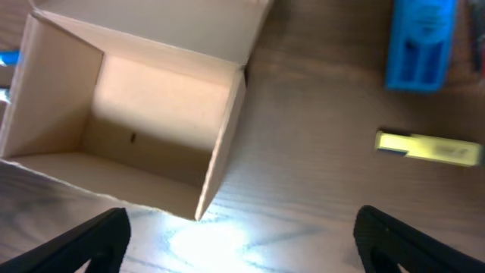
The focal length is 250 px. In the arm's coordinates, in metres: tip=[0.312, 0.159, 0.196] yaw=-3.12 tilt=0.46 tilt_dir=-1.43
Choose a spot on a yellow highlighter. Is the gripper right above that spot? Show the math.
Yellow highlighter: at (418, 146)
Where the gripper would land: (250, 168)
Gap right in the picture ≈ 0.190 m
Gap up in the picture ≈ 0.028 m
Picture right, in the arm's axes = (cos(yaw), sin(yaw)) = (cos(-3.12), sin(-3.12)) = (-1.000, -0.022)
Picture up, in the arm's axes = (-sin(yaw), cos(yaw)) = (0.022, -1.000)
Move = gap right × picture right + gap up × picture up = 0.190 × (-1.000, -0.022) + 0.028 × (0.022, -1.000) = (-0.189, -0.032) m
Goal = tip + move = (0.312, 0.159) + (-0.189, -0.032) = (0.123, 0.127) m
Distance to move = √((-0.189)² + (-0.032)²) = 0.192 m
Lined up (within 0.02 m)? 0.192 ≥ 0.02, so no
